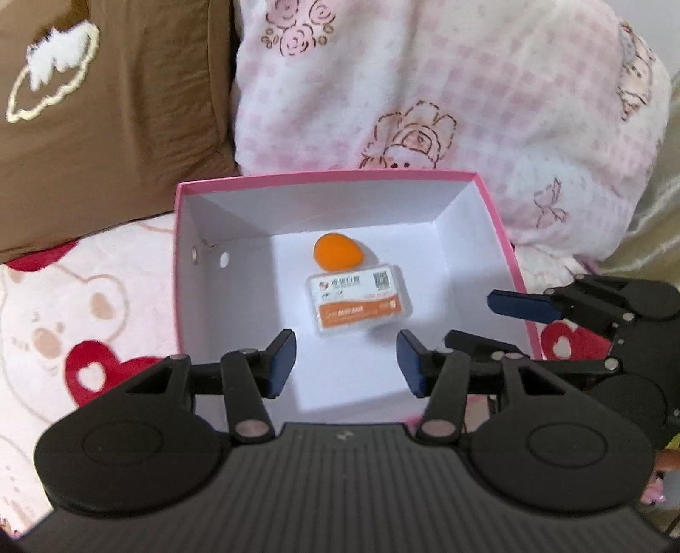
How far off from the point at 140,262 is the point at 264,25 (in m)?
0.269

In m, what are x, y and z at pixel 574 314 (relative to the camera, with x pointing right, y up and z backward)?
(0.144, -0.033, -0.157)

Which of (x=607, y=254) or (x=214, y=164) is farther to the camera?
(x=607, y=254)

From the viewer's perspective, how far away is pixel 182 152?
0.883 feet

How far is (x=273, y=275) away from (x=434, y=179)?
18.8cm

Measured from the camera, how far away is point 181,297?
20.5 centimetres

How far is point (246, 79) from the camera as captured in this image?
275mm

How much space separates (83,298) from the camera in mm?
260

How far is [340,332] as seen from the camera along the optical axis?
0.962 feet

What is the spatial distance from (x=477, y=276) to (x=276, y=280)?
213mm

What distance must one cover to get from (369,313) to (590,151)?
0.357 meters

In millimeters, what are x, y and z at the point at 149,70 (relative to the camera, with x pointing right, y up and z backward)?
(-172, 170, -204)

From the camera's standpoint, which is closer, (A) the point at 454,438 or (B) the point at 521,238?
(A) the point at 454,438

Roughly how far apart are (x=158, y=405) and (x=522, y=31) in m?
0.378

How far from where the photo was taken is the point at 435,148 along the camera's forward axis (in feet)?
1.035

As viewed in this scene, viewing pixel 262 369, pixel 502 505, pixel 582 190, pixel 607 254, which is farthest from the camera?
pixel 607 254

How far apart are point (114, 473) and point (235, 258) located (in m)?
0.295

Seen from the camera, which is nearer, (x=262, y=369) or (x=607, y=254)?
(x=262, y=369)

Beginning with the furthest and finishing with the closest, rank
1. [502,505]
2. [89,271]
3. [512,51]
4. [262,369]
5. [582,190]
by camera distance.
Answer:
[582,190]
[89,271]
[512,51]
[262,369]
[502,505]

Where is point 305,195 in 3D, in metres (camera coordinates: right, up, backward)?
(-0.033, 0.059, -0.280)

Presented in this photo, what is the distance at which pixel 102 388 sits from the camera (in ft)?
0.765

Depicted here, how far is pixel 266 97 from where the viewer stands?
0.899 ft

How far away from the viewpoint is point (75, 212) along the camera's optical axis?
9.84 inches
